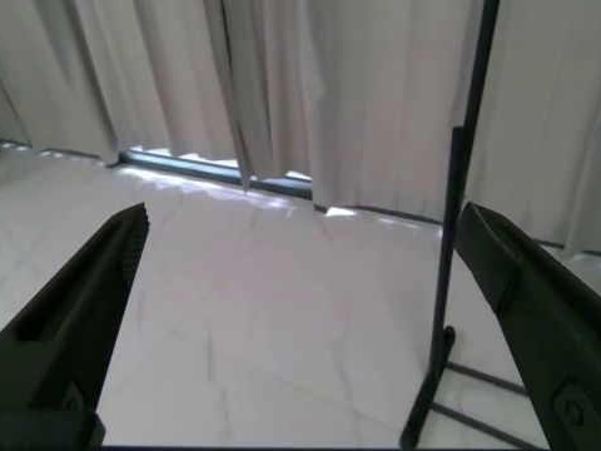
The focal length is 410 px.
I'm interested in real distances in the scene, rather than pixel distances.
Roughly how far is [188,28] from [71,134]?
4.132ft

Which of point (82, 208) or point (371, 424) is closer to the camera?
point (371, 424)

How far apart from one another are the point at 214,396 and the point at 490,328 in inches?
33.30

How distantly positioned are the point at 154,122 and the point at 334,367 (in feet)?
5.525

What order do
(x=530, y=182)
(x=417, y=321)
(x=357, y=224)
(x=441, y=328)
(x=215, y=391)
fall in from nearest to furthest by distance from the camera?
1. (x=441, y=328)
2. (x=215, y=391)
3. (x=417, y=321)
4. (x=530, y=182)
5. (x=357, y=224)

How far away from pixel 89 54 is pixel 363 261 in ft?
6.163

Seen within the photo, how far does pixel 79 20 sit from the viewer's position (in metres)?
2.032

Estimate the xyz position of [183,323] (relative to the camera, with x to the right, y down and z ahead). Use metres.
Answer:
(-0.404, 0.342, 1.360)

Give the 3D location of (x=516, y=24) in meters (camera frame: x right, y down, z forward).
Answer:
(0.634, -0.592, 1.223)

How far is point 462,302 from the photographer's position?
1349 millimetres

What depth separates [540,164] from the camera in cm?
142.0

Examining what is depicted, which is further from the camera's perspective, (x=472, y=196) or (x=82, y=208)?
(x=82, y=208)

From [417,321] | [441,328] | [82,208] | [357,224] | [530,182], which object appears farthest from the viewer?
[82,208]

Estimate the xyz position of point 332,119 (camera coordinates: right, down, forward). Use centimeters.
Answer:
(12.5, -41.9, 161.6)

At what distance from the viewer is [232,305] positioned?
1.411m

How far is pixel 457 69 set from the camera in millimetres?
1333

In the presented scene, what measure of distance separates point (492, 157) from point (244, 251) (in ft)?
3.246

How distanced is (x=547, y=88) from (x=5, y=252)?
2294 mm

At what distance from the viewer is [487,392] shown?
1.089 m

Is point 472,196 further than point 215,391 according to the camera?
Yes

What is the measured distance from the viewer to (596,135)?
1253 millimetres

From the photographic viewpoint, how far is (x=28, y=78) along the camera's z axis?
7.677ft

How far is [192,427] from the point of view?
1.052 meters
